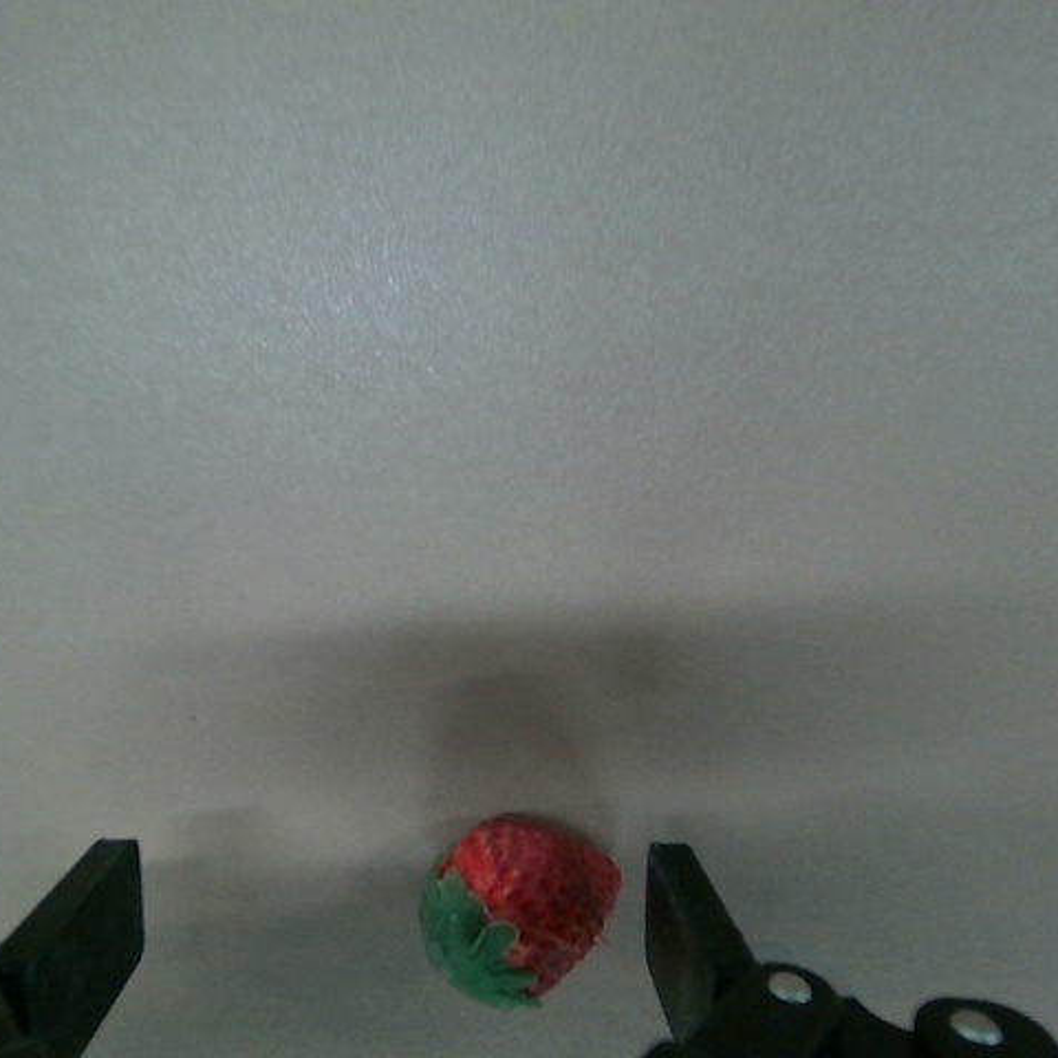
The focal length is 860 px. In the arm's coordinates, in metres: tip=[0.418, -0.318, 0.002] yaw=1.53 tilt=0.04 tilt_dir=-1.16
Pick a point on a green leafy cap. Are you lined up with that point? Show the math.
Green leafy cap: at (463, 935)
Going straight down, the gripper lands at: (400, 842)
Offset right in the image ≈ 0.013 m
Offset up in the image ≈ -0.007 m
Image right, in the arm's axes = (cos(yaw), sin(yaw)) = (cos(1.53), sin(1.53)) = (0.041, 0.999)
Image up, in the arm's axes = (-sin(yaw), cos(yaw)) = (-0.999, 0.041)
Move = offset right × image right + offset up × image up = 0.013 × (0.041, 0.999) + (-0.007) × (-0.999, 0.041) = (0.008, 0.013) m
Target = tip + move = (0.418, -0.318) + (0.008, 0.013) = (0.426, -0.305) m
Distance to move = √(0.008² + 0.013²) = 0.015 m
Lined up (within 0.02 m)? 0.015 < 0.02, so yes
